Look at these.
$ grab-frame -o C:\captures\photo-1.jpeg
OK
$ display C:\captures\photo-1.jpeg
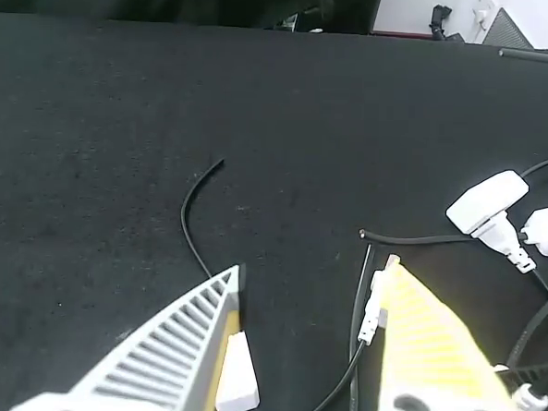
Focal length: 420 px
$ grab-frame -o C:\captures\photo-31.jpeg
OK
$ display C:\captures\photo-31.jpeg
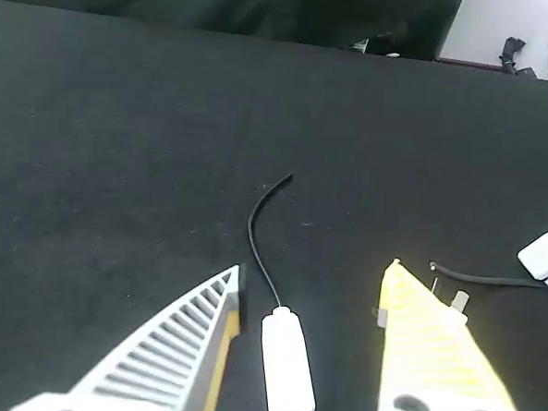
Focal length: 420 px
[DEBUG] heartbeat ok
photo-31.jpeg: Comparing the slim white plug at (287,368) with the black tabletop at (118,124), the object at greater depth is the black tabletop.
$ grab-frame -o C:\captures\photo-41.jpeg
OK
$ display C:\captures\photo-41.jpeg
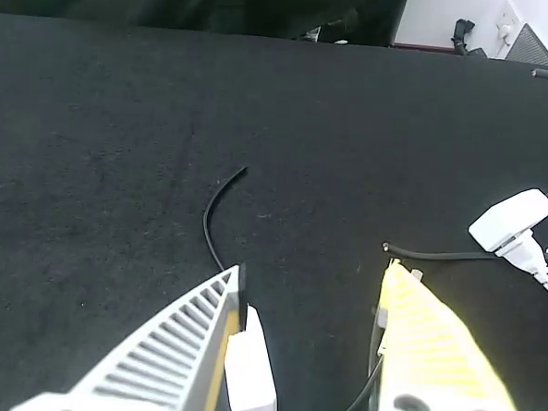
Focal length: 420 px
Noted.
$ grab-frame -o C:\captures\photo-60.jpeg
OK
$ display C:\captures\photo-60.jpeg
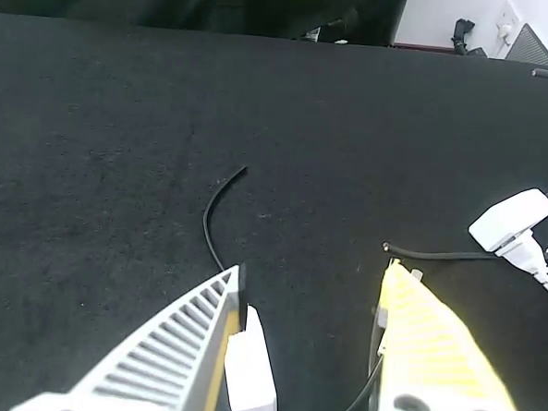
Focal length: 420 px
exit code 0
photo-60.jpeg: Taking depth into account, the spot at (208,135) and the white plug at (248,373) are 18 cm apart.
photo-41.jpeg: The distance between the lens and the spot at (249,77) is 36 cm.
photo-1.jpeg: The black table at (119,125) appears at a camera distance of 31 cm.
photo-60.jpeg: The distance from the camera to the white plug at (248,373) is 19 cm.
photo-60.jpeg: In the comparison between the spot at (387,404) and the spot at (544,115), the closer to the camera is the spot at (387,404).
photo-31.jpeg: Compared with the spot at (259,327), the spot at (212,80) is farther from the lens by 13 cm.
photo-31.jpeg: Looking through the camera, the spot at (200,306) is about 10 cm away.
